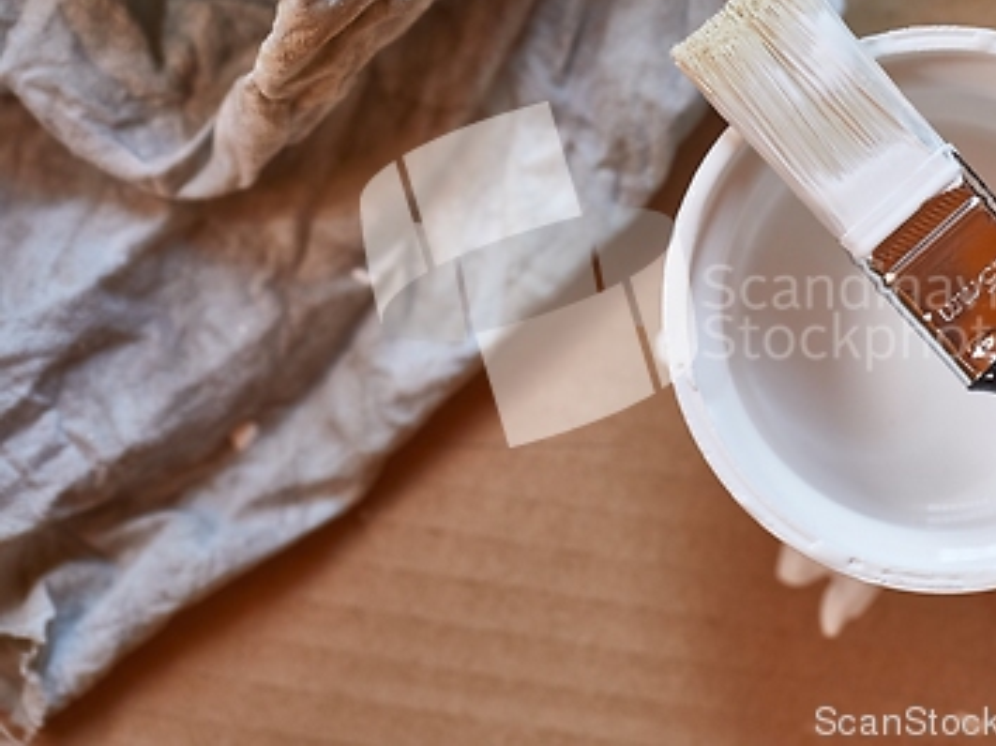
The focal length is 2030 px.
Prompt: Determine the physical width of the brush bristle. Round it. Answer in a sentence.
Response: A grasp on the brush bristle requires a jaw opening of about 3 cm.

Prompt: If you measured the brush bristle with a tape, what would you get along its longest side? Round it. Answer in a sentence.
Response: The overall length of the brush bristle works out to 5 cm.

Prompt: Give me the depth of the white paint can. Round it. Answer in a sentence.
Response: Relative to the camera, the white paint can sits at a depth of 43 cm.

